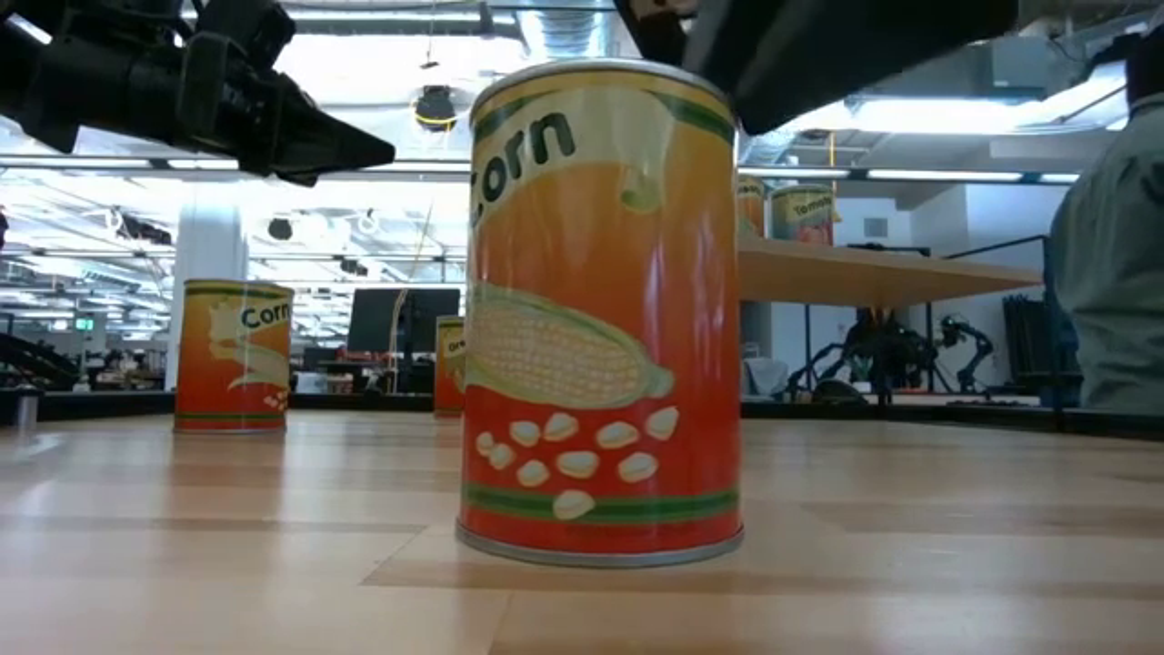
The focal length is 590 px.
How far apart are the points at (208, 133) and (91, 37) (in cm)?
14.4
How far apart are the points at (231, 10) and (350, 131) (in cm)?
9.6
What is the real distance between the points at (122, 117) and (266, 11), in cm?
11.2
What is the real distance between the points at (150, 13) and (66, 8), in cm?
5.5
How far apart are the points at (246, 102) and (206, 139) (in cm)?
5.2
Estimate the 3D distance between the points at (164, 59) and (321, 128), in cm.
9.6
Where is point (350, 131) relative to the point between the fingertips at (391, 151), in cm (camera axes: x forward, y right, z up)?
-1.6, -2.3, 0.9
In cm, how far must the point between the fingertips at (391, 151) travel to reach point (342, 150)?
3.3
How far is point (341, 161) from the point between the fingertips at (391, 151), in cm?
3.5
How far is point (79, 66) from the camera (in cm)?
35.9
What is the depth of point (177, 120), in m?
0.312
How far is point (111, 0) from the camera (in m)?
0.366
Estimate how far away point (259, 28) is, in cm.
38.3
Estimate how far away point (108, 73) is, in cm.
36.2
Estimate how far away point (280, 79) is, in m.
0.369
